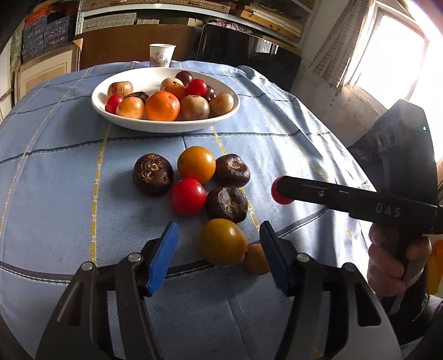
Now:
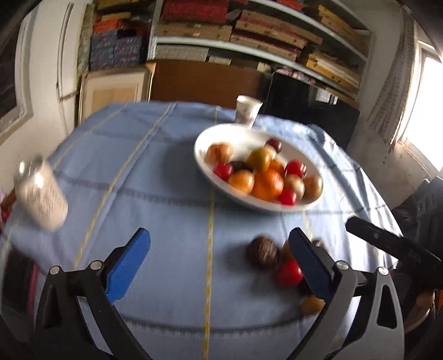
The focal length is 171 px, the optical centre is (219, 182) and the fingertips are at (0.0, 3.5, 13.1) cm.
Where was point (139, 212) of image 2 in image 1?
[42, 165]
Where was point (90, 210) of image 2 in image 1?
[8, 180]
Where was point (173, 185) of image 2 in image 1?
[74, 133]
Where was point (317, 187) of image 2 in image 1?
[227, 103]
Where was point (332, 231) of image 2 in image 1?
[257, 151]
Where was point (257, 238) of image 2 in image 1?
[140, 157]
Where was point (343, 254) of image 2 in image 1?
[274, 173]
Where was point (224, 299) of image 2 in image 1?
[111, 236]
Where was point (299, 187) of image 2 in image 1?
[202, 105]
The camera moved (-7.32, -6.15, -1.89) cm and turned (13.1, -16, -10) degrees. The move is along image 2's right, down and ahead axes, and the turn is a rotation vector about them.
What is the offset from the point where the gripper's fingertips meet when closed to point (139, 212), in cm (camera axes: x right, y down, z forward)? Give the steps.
In image 1: (42, 165)
Lens distortion: too large to triangulate
Estimated depth ~ 21.0 cm
Right of the camera ~ -10.7 cm
Down from the camera ~ 4.0 cm
From the fingertips = (right, down, depth) - fingertips = (-10.7, 4.0, 21.0) - (0.0, 3.5, 13.1) = (-10.7, 0.5, 7.9) cm
Would closing now pinch that exact spot? no
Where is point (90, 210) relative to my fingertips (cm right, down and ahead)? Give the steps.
In image 1: (8, 180)
Lens distortion: too large to triangulate
Estimated depth ~ 19.0 cm
Right of the camera ~ -18.3 cm
Down from the camera ~ 3.9 cm
From the fingertips = (right, down, depth) - fingertips = (-18.3, 3.9, 19.0) - (0.0, 3.5, 13.1) = (-18.3, 0.4, 5.9) cm
Would closing now pinch that exact spot? no
